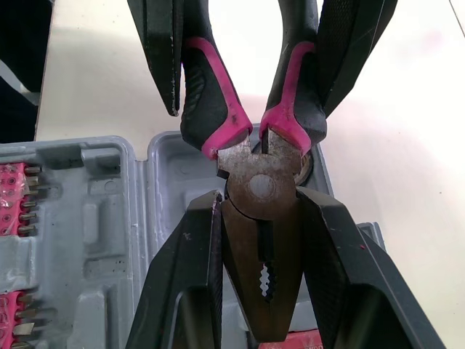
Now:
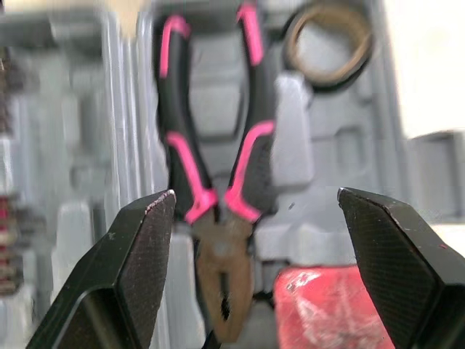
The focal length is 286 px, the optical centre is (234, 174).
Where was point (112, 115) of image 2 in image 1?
[128, 218]
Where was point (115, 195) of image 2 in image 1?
[129, 281]
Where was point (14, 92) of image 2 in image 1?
[41, 200]
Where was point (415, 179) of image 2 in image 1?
hidden
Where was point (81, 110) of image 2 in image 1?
[98, 213]
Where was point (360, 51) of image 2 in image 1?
[306, 167]
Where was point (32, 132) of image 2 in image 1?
[53, 231]
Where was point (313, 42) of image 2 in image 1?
hidden
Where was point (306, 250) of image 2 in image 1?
hidden
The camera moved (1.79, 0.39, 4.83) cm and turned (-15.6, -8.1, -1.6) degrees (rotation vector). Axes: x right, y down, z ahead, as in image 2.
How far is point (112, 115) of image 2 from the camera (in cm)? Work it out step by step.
In image 1: (128, 218)
Lens distortion: small
Corrected for the turn = (128, 218) rotated by (15.6, 8.1, 1.6) degrees = (172, 137)
Shift in x = 172 - 112 = 60 px
Pixels from centre = 172 - 234 = -62 px
Depth = (focal length * move right - pixels from centre * move ahead) / shift = (286 * 1.79 - (-62) * 4.83) / 60 = (511.94 - (-299.46)) / 60 = 811.4 / 60 = 13.5 cm
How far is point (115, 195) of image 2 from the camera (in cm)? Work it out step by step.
In image 1: (129, 281)
Lens distortion: small
Corrected for the turn = (129, 281) rotated by (15.6, 8.1, 1.6) degrees = (176, 194)
Shift in x = 176 - 115 = 61 px
Pixels from centre = 176 - 234 = -58 px
Depth = (focal length * move right - pixels from centre * move ahead) / shift = (286 * 1.79 - (-58) * 4.83) / 61 = (511.94 - (-280.14)) / 61 = 792.08 / 61 = 13.0 cm
